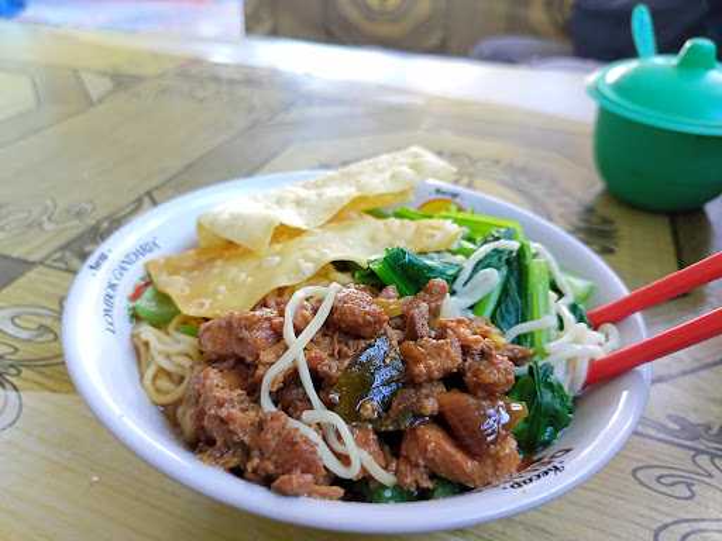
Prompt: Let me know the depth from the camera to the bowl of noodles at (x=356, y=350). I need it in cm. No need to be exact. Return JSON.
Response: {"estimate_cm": 32}

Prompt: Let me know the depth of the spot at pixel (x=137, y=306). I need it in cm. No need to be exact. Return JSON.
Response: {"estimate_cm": 36}

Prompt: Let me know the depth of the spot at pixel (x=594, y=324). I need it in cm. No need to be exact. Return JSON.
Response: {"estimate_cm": 37}

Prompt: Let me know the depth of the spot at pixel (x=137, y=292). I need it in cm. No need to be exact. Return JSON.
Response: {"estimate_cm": 37}

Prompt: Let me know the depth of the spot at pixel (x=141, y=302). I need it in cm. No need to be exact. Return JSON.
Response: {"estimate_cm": 36}

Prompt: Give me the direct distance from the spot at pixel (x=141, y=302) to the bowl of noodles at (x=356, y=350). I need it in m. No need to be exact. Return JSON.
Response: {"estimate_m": 0.09}

